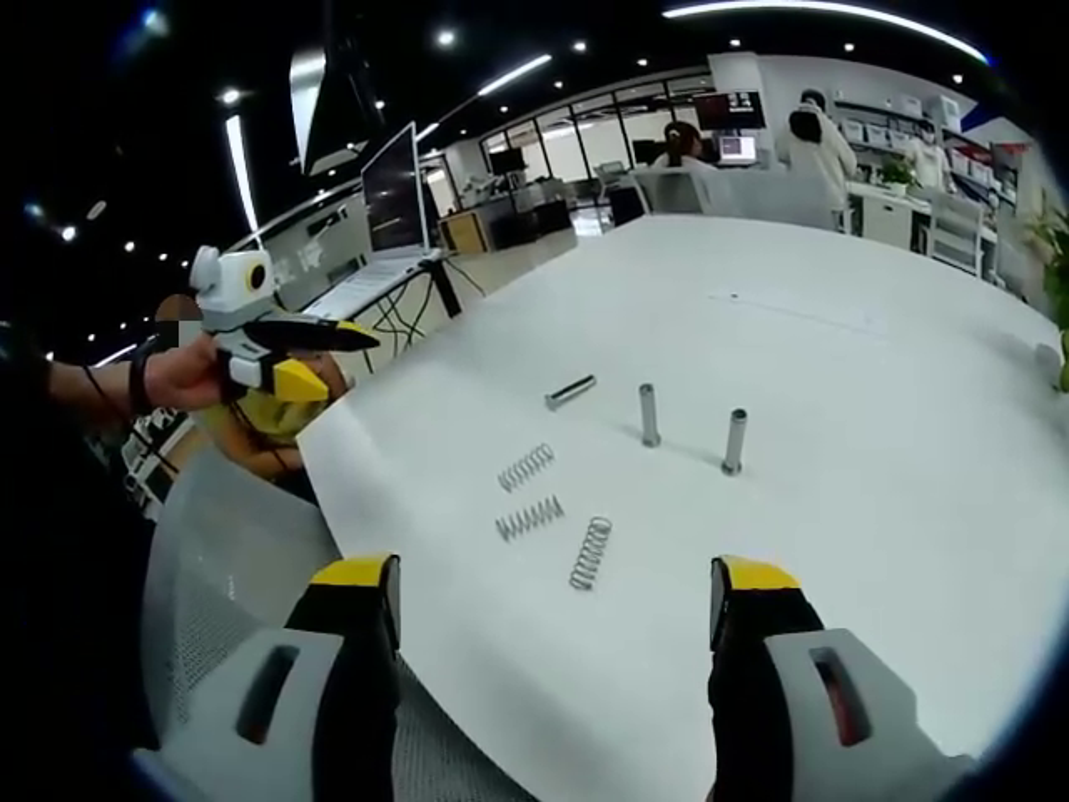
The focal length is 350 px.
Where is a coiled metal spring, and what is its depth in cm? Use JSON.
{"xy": [537, 458], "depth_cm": 31.9}
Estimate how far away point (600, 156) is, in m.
4.852
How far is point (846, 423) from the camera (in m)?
0.240
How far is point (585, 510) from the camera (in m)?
0.263
